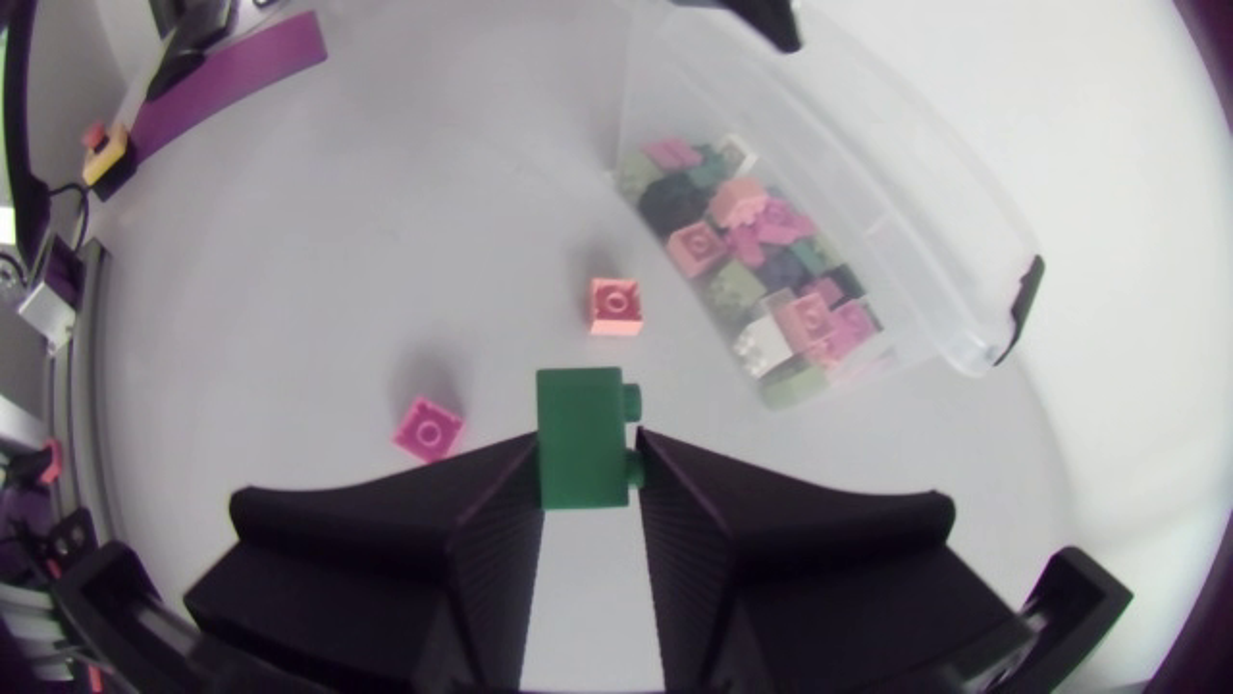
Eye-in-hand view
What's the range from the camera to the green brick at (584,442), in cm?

about 9.7 centimeters

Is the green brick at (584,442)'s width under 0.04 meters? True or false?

true

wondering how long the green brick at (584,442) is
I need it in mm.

about 32 millimeters

